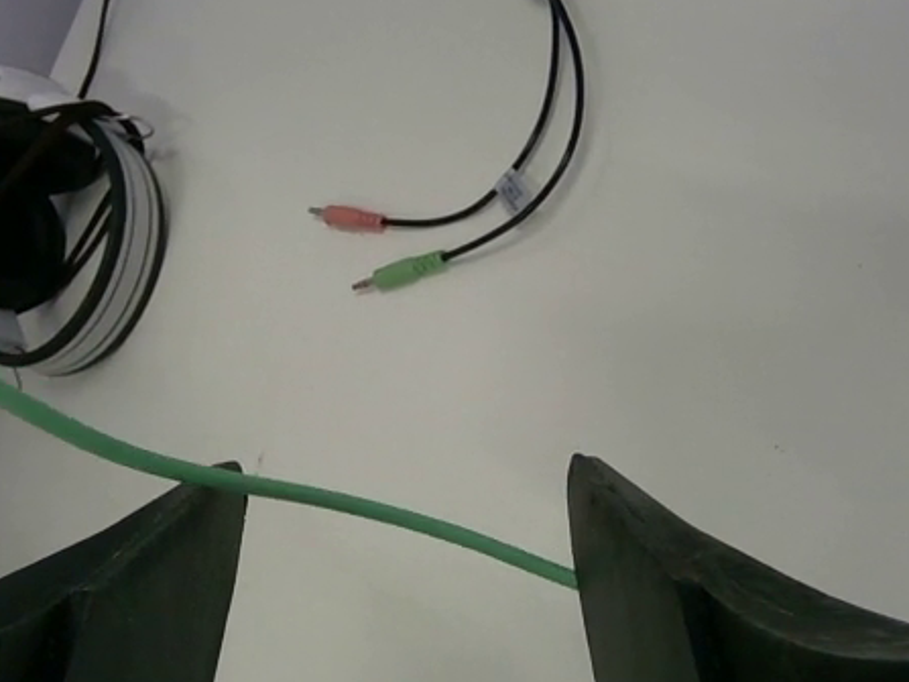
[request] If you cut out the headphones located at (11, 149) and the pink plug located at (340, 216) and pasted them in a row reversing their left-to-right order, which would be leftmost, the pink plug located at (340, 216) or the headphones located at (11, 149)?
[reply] the pink plug
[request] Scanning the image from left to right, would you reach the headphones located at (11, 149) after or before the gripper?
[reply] before
